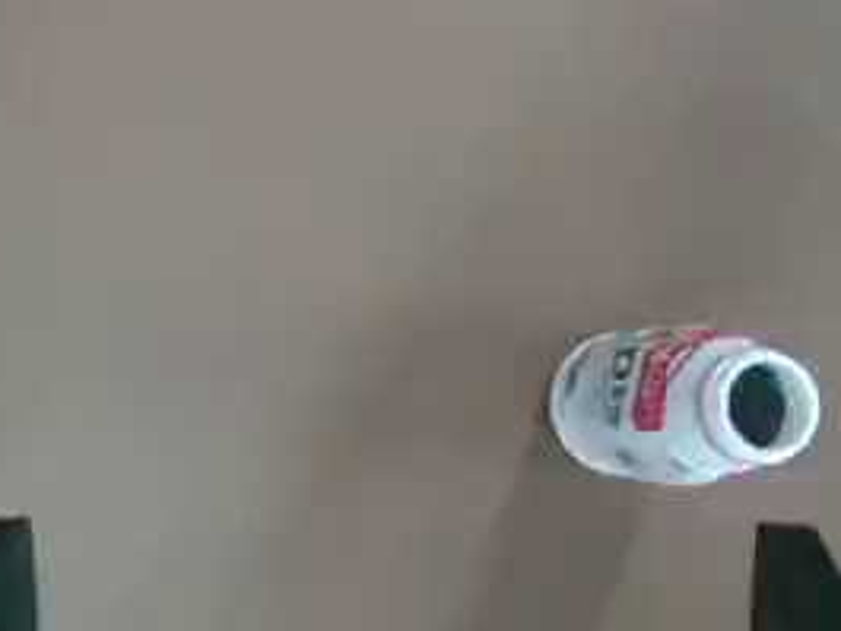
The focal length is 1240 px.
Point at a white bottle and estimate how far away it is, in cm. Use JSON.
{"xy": [648, 404], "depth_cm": 46.0}
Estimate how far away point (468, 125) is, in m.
0.618
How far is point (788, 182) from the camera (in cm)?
63.8
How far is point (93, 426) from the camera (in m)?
0.561
